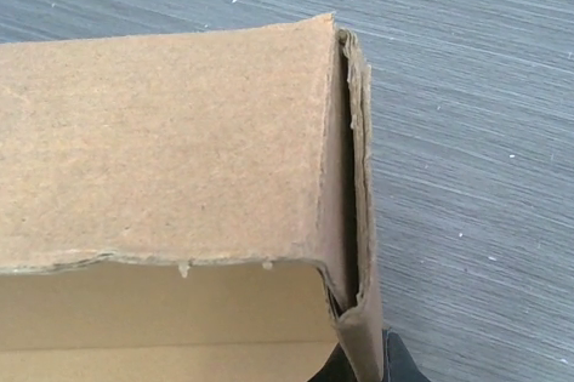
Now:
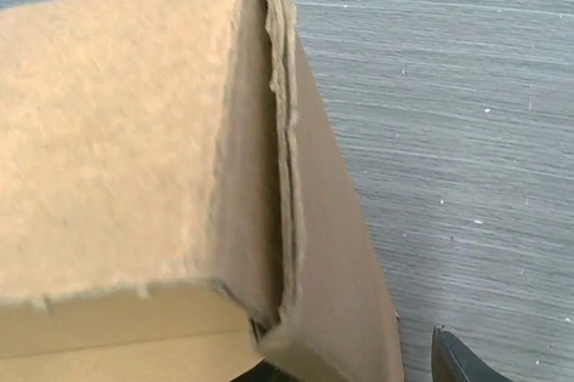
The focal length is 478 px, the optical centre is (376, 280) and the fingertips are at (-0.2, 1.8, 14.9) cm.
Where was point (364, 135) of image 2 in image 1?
[395, 162]
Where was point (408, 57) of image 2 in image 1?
[444, 95]
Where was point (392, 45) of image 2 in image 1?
[431, 82]
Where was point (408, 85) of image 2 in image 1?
[441, 121]
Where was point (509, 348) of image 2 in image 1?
[506, 380]
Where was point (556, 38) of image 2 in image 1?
out of view
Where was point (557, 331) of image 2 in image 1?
[553, 370]
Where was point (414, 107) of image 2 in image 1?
[445, 142]
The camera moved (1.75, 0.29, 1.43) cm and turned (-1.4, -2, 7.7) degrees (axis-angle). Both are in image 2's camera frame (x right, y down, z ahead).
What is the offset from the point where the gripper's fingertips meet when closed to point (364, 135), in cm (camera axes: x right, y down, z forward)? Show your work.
Same point in image 1: (395, 162)
Lens distortion: small
Without the rotation = (395, 162) rotated by (1.4, 2, -7.7) degrees = (395, 147)
Shift in x = 395 - 364 = 31 px
Pixels from centre = 395 - 376 = 19 px
Depth = (focal length * move right - pixels from centre * move ahead) / shift = (478 * 1.75 - 19 * 1.43) / 31 = (836.5 - 27.17) / 31 = 809.33 / 31 = 26.1 cm
Right of the camera = (x - centre x) * depth / focal length = (364 - 376) * 26.1 / 478 = -0.7 cm
Down from the camera = (y - centre y) * depth / focal length = (135 - 280) * 26.1 / 478 = -7.9 cm
Offset = (right, down, depth) - fingertips = (-0.7, -7.9, 26.1) - (-0.2, 1.8, 14.9) = (-0.5, -9.7, 11.2) cm
Between the fingers? no
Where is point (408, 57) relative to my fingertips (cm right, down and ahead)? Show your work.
Same point in image 1: (444, 95)
Lens distortion: small
Without the rotation = (444, 95) rotated by (1.4, 2, -7.7) degrees = (435, 72)
Shift in x = 435 - 408 = 27 px
Pixels from centre = 435 - 376 = 59 px
Depth = (focal length * move right - pixels from centre * move ahead) / shift = (478 * 1.75 - 59 * 1.43) / 27 = (836.5 - 84.37) / 27 = 752.13 / 27 = 27.9 cm
Right of the camera = (x - centre x) * depth / focal length = (408 - 376) * 27.9 / 478 = 1.9 cm
Down from the camera = (y - centre y) * depth / focal length = (57 - 280) * 27.9 / 478 = -13.0 cm
Offset = (right, down, depth) - fingertips = (1.9, -13.0, 27.9) - (-0.2, 1.8, 14.9) = (2.1, -14.8, 13.0) cm
Between the fingers? no
